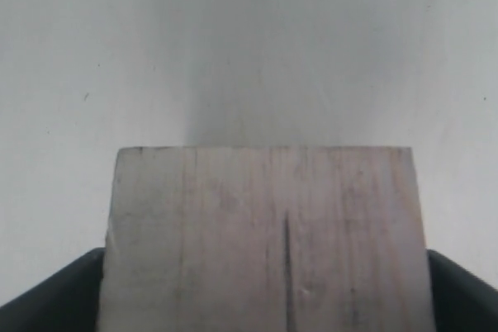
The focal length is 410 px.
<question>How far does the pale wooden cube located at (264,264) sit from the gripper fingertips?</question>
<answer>The gap is 0.9 in.</answer>
